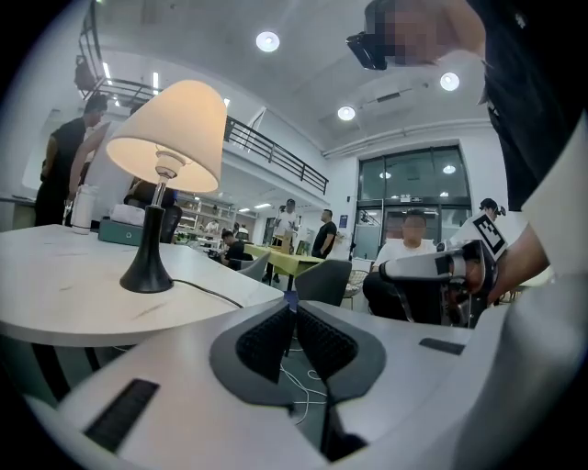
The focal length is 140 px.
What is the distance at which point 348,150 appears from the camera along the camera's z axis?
434.7 centimetres

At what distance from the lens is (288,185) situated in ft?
12.454

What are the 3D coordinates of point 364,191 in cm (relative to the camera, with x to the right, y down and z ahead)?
(240.3, -151.1, 438.9)

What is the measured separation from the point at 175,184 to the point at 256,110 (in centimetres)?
551.2

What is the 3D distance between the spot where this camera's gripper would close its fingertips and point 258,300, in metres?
0.157

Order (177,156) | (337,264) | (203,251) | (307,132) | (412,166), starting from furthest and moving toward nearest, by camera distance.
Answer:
(307,132) → (412,166) → (203,251) → (337,264) → (177,156)

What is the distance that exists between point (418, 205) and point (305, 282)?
428.3cm

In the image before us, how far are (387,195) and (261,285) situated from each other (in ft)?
15.700

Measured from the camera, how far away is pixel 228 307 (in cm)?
18.3

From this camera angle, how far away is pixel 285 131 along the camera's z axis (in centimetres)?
387.0

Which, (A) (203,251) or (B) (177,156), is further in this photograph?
(A) (203,251)

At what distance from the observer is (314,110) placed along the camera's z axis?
144.74 inches

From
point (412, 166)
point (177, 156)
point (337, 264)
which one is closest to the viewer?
point (177, 156)

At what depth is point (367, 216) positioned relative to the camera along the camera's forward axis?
421.1 centimetres

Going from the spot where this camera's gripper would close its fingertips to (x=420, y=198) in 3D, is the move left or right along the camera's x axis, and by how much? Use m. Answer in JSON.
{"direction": "right", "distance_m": 3.520}

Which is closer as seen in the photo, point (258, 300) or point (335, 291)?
point (258, 300)

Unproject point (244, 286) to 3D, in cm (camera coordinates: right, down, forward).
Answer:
(-11.1, 11.6, 29.1)

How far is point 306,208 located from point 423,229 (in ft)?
16.167

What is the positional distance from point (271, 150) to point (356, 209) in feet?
10.708

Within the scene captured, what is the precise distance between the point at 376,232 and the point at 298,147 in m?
3.756

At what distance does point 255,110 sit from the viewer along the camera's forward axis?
372.0cm

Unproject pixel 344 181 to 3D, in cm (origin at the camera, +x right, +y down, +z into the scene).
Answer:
(178.9, -194.8, 468.4)

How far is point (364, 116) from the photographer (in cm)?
335.6

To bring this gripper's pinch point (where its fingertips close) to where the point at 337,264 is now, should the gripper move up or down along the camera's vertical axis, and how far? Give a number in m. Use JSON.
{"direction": "down", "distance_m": 0.134}

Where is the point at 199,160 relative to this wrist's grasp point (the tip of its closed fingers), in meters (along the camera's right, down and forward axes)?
(-0.133, -0.153, 0.040)

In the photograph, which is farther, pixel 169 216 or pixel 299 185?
pixel 299 185

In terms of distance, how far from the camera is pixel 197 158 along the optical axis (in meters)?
0.146
